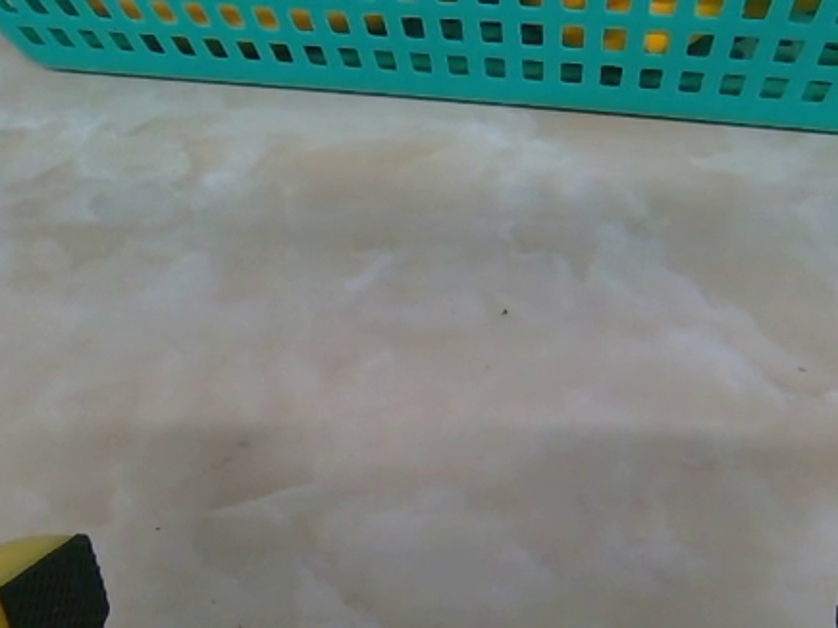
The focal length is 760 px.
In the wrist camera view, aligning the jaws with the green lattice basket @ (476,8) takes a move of 0.2 cm to the right and 5.5 cm up.
